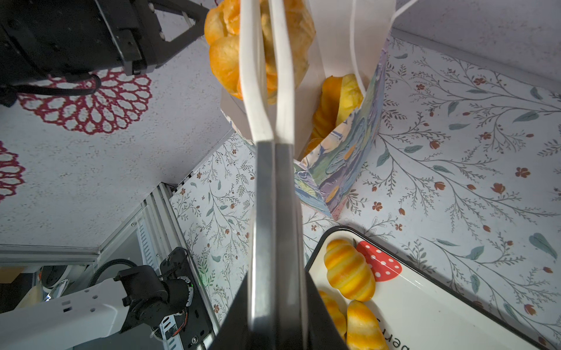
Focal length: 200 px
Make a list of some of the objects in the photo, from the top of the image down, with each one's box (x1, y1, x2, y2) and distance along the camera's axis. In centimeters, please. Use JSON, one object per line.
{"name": "white tray", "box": [306, 226, 546, 350], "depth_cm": 29.3}
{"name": "yellow striped bread roll", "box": [324, 239, 375, 301], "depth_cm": 29.8}
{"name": "yellow striped bread roll", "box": [347, 300, 389, 350], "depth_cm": 28.1}

